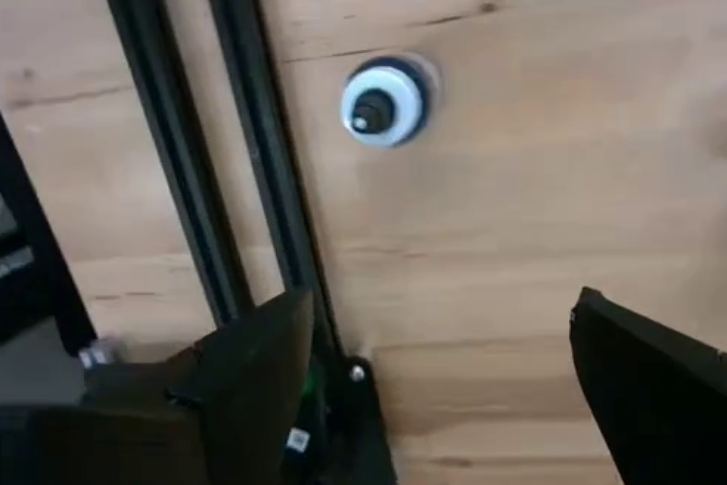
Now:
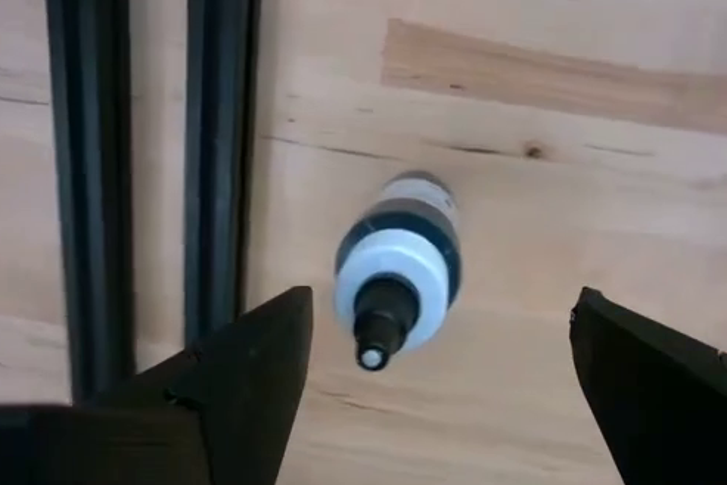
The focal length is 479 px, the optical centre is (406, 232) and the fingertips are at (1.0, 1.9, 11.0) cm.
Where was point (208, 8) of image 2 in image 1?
out of view
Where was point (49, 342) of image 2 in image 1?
[181, 268]
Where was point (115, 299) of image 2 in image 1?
[216, 221]
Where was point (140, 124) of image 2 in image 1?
[195, 81]
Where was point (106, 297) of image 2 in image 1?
[210, 220]
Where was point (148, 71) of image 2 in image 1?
[189, 39]
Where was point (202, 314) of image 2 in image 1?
[279, 216]
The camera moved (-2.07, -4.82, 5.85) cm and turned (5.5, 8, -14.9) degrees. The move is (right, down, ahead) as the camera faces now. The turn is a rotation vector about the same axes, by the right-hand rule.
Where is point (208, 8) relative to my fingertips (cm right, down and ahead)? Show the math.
Same point in image 1: out of view, so can't triangulate
Depth ≈ 18.3 cm
Right of the camera = (x − centre x) × depth ÷ focal length = (208 − 406) × 18.3 ÷ 479 = -7.6 cm
Down from the camera = (y − centre y) × depth ÷ focal length = (8 − 232) × 18.3 ÷ 479 = -8.6 cm
Offset = (right, down, depth) − fingertips = (-7.6, -8.6, 18.3) − (1.0, 1.9, 11.0) = (-8.6, -10.5, 7.3) cm
Would closing now pinch that exact spot? no
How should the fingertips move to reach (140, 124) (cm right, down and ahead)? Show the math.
Same point in image 1: (195, 81)
Lens distortion: small
Corrected for the turn = (195, 81) rotated by (-5.5, -8, 14.9) degrees = (162, 62)
Parallax in y = 62 − 124 = -62 px
Pixels from centre = 62 − 232 = -170 px
Depth = (focal length × move down − pixels from centre × move ahead) ÷ parallax = (479 × (-4.82) − (-170) × 5.85) ÷ (-62) = (-2308.78 − (-994.5)) ÷ (-62) = -1314.28 ÷ (-62) = 21.2 cm
Right of the camera = (x − centre x) × depth ÷ focal length = (140 − 406) × 21.2 ÷ 479 = -11.8 cm
Down from the camera = (y − centre y) × depth ÷ focal length = (124 − 232) × 21.2 ÷ 479 = -4.8 cm
Offset = (right, down, depth) − fingertips = (-11.8, -4.8, 21.2) − (1.0, 1.9, 11.0) = (-12.8, -6.7, 10.2) cm
Would closing now pinch that exact spot? no
